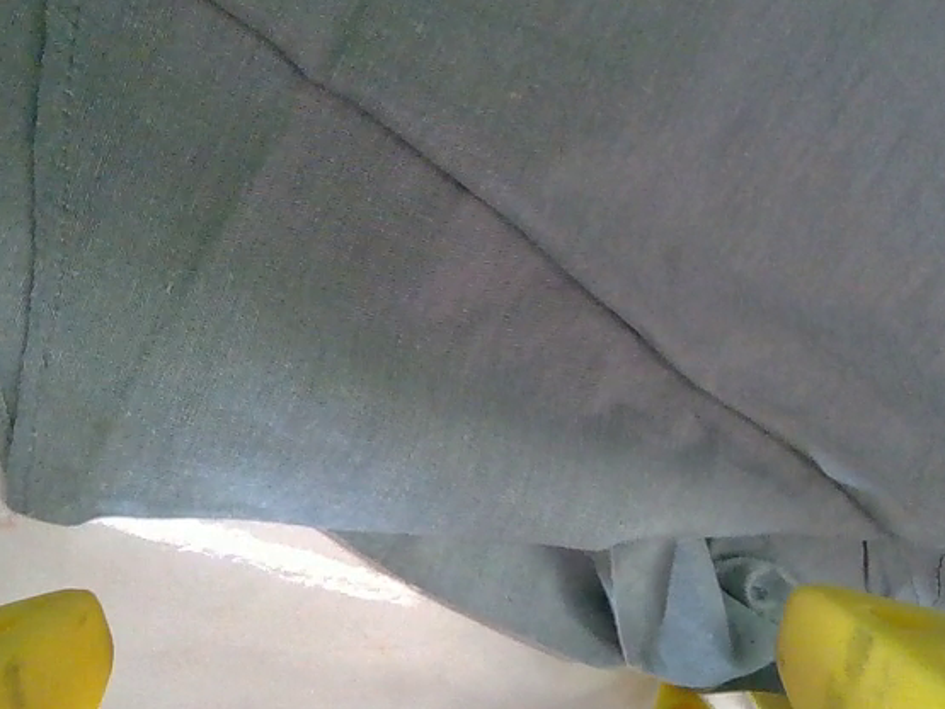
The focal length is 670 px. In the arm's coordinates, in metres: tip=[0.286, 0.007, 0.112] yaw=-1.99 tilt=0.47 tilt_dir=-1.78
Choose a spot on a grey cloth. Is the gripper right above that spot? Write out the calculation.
Grey cloth: at (544, 282)
Going straight down, the gripper lands at: (280, 401)
Gap right in the picture ≈ 0.082 m
Gap up in the picture ≈ 0.021 m
Picture right, in the arm's axes = (cos(yaw), sin(yaw)) = (cos(-1.99), sin(-1.99)) = (-0.407, -0.913)
Picture up, in the arm's axes = (-sin(yaw), cos(yaw)) = (0.913, -0.407)
Move = gap right · picture right + gap up · picture up = 0.082 · (-0.407, -0.913) + 0.021 · (0.913, -0.407) = (-0.014, -0.083) m
Goal = tip + move = (0.286, 0.007) + (-0.014, -0.083) = (0.272, -0.076) m
Length of the move = √((-0.014)² + (-0.083)²) = 0.084 m
Lined up (within 0.02 m)? 0.084 ≥ 0.02, so no
